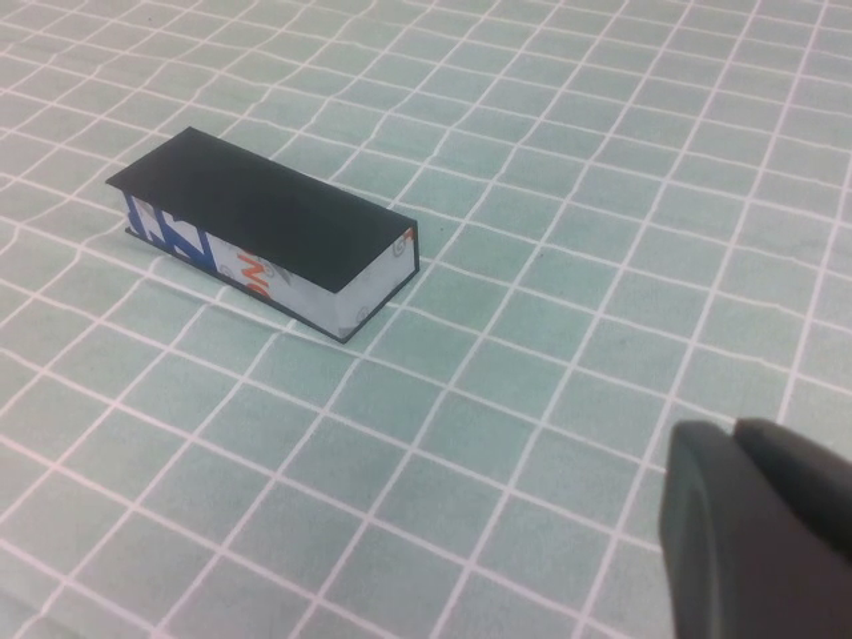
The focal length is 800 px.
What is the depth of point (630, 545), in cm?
32.7
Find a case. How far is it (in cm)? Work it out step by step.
Location: (265, 234)
Edges: (232, 285), (290, 169)
Size in the image = sqrt((290 - 232)^2 + (285 - 169)^2) = 130 px
Actual size ≈ 7.5 cm
Distance = focal length * actual size / size in the image = 800 * 7.5 / 130 = 46.2 cm
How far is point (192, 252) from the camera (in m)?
0.45
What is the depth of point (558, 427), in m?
0.37
